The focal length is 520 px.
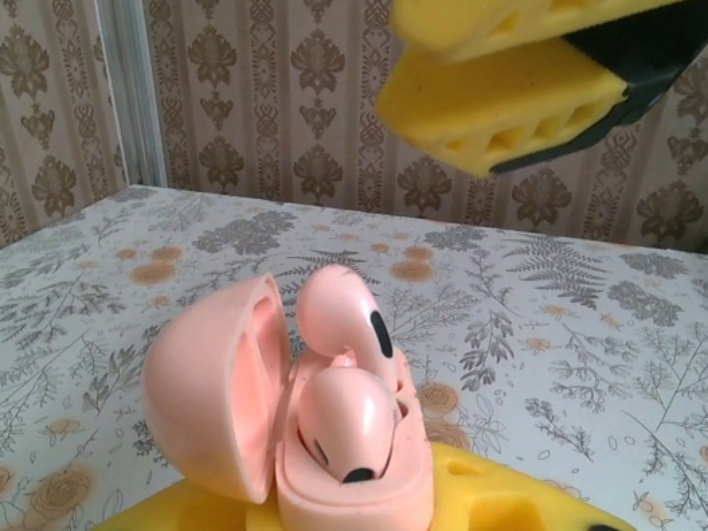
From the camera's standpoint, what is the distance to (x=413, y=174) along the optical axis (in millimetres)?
661

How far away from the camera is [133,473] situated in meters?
0.275

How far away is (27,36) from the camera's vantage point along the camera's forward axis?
55.6 centimetres

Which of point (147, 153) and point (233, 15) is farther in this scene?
point (147, 153)

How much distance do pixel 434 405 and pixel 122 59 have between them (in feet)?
1.979

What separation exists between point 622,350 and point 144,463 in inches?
13.31

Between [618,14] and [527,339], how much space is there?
32.8 cm

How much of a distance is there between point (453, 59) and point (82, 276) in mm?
459

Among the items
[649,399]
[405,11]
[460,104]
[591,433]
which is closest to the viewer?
[405,11]

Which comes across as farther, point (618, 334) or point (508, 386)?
point (618, 334)

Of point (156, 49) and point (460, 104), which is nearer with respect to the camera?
point (460, 104)

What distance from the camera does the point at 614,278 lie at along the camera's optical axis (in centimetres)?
49.5

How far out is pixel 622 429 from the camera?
317 mm

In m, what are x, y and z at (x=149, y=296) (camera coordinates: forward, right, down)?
(0.440, -0.173, 0.026)

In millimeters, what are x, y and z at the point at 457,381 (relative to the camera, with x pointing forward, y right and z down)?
(353, 70, 78)

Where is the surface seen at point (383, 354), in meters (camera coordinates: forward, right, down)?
(0.083, 0.005, 0.014)

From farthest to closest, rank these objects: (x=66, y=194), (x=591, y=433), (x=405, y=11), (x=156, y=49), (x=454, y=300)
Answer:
(x=156, y=49), (x=66, y=194), (x=454, y=300), (x=591, y=433), (x=405, y=11)

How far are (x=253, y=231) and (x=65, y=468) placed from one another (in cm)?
33.1

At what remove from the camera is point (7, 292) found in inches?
17.30

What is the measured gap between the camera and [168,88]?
702mm

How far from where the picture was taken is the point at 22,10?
1.793 feet

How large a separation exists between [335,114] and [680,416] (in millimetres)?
490

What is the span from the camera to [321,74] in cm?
63.9
